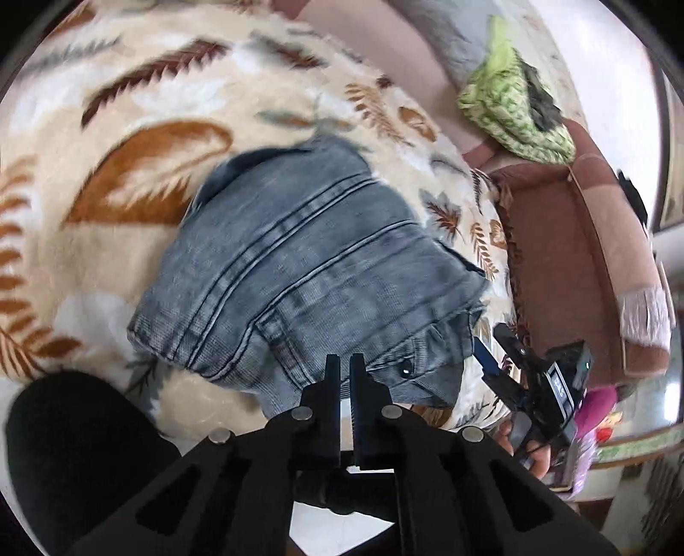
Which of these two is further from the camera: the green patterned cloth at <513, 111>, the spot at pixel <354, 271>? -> The green patterned cloth at <513, 111>
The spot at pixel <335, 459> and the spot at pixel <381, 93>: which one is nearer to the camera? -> The spot at pixel <335, 459>
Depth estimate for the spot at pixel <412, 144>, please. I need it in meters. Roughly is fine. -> 0.43 meters
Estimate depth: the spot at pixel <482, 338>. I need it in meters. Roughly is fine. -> 0.42 meters
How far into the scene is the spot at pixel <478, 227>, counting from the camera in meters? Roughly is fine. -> 0.56 meters
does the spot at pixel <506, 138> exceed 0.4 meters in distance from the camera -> Yes
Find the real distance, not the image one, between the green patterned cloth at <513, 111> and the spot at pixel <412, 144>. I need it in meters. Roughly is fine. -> 0.34 meters
